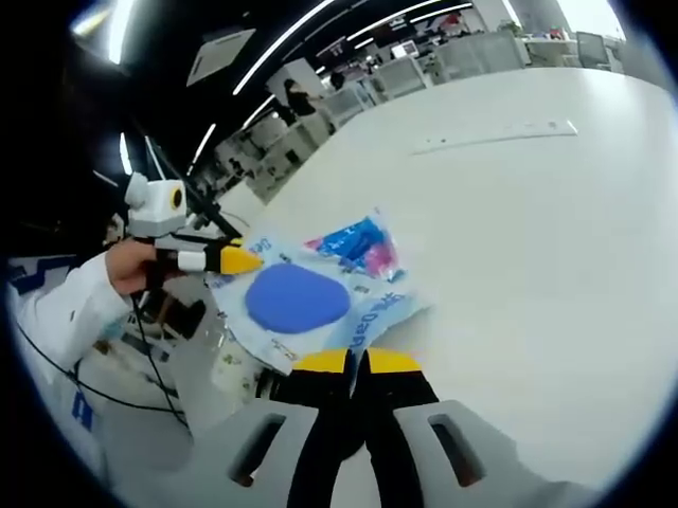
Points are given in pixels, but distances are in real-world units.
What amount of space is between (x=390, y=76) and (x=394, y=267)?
2525 mm

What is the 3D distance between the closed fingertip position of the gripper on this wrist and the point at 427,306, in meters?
0.062

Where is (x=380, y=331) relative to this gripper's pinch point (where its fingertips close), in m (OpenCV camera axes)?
(0.007, -0.004, 0.001)

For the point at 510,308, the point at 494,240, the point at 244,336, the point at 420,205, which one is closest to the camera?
the point at 510,308

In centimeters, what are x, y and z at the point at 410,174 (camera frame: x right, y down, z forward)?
(8.8, -10.8, 31.1)

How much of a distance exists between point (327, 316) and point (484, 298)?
0.388ft

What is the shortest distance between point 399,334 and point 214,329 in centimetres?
34.1

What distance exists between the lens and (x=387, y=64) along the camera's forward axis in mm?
1774

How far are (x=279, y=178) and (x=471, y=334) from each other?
4850 mm

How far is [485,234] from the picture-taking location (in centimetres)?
17.6

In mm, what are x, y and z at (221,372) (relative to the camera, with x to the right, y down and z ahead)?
(-121, 117, 161)

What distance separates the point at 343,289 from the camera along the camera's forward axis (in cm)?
18.5

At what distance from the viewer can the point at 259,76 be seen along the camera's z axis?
12.511 feet

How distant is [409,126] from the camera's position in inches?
18.00

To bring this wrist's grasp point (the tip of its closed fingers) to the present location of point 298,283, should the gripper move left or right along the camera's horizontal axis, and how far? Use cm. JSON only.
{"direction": "left", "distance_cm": 5.9}

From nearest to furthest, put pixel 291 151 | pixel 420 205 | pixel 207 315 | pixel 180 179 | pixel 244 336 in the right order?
pixel 244 336 < pixel 420 205 < pixel 207 315 < pixel 180 179 < pixel 291 151

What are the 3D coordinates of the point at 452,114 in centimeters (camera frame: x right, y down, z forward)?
(22.0, -28.6, 38.7)

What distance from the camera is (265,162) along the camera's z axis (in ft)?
14.423

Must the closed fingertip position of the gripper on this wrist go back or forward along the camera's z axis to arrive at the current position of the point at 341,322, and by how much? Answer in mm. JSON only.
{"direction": "forward", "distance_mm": 28}

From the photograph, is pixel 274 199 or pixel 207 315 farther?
pixel 274 199

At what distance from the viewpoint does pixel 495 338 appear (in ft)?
0.389

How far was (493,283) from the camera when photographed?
5.70 inches

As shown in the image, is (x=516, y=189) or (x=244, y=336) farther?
(x=516, y=189)

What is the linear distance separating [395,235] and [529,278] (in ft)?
0.482

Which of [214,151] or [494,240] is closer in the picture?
[494,240]

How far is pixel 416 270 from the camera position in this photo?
196mm

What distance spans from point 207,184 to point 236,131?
144.9 cm
